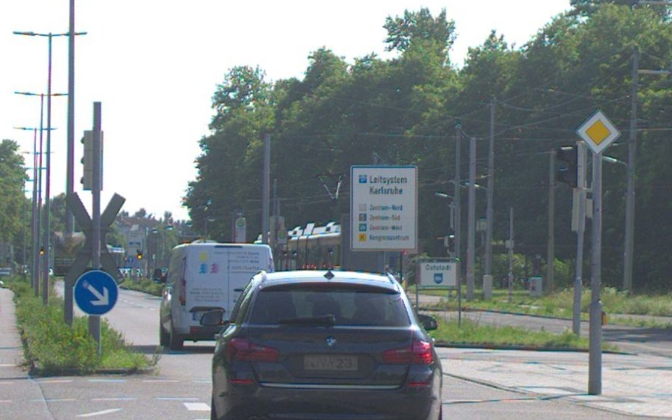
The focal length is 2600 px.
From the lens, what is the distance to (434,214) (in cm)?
7382

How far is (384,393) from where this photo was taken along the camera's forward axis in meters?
19.5

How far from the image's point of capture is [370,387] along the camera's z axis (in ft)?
63.7

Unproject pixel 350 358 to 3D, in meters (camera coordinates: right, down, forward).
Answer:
(0.11, 1.11, 19.52)

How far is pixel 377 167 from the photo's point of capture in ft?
242

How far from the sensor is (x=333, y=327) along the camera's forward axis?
19673 mm

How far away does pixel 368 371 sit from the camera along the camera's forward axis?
64.3ft

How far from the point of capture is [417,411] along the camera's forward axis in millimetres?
19513

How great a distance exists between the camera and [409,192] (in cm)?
7383

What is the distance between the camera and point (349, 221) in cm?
7370
